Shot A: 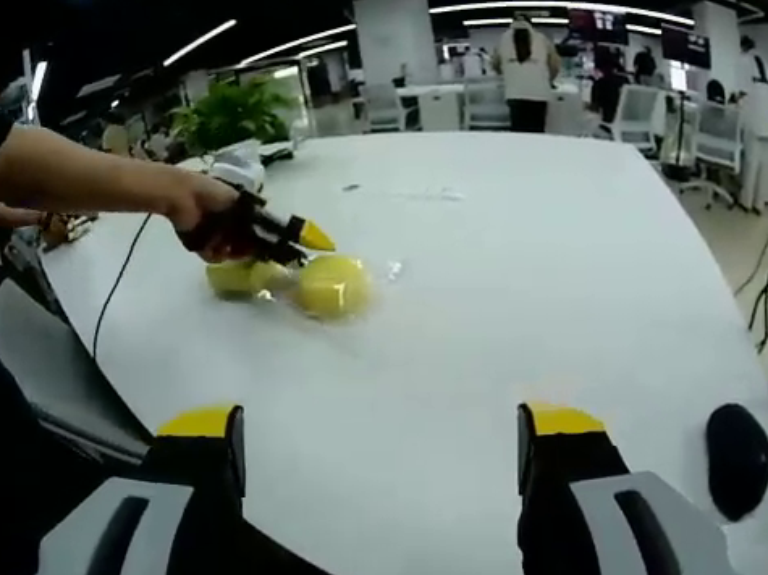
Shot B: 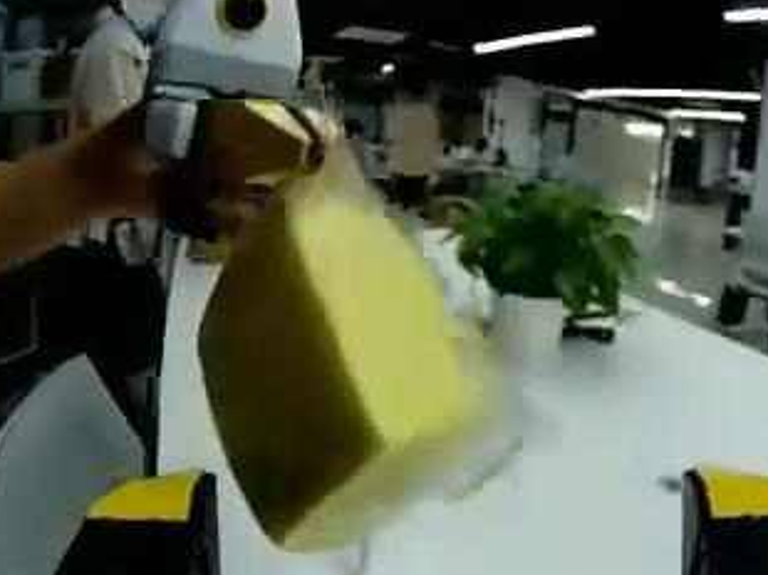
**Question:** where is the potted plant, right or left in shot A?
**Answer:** Left.

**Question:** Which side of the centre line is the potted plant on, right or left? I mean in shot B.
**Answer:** Right.

